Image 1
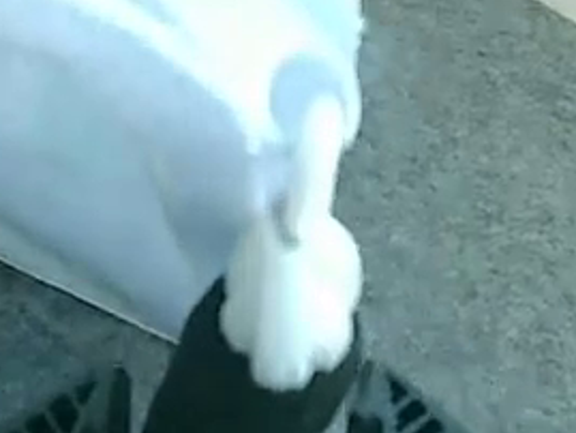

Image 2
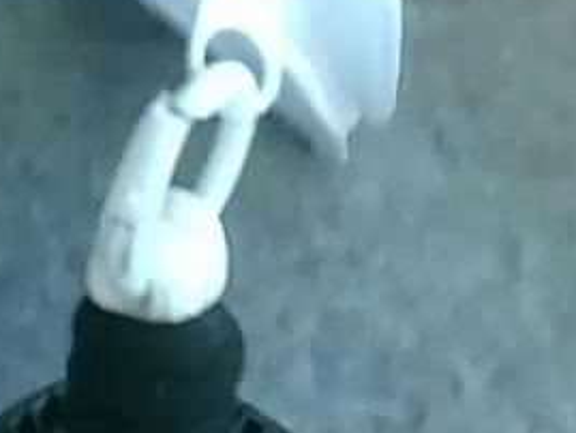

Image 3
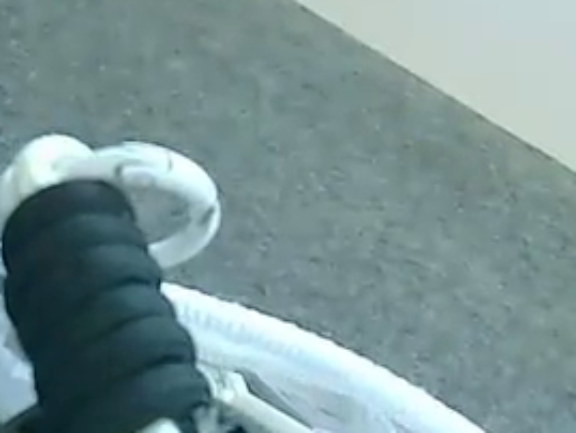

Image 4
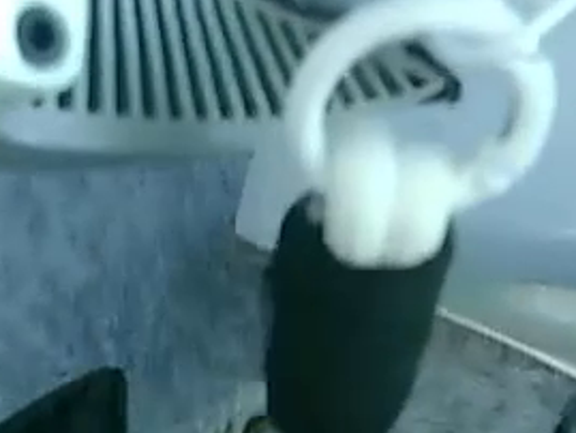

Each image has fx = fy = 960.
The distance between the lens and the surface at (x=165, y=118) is ten centimetres.
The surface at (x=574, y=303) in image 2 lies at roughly twenty-eight centimetres from the camera.
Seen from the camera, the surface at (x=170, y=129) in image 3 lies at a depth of forty-three centimetres.
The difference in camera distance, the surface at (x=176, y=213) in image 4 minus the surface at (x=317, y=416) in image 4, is sixteen centimetres.
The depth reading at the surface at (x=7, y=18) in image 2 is twenty-seven centimetres.
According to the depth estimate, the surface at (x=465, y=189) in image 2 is twenty-nine centimetres from the camera.
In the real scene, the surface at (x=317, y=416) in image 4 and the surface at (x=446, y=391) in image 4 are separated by sixteen centimetres, point to point.
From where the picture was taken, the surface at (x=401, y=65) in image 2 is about thirty-one centimetres away.
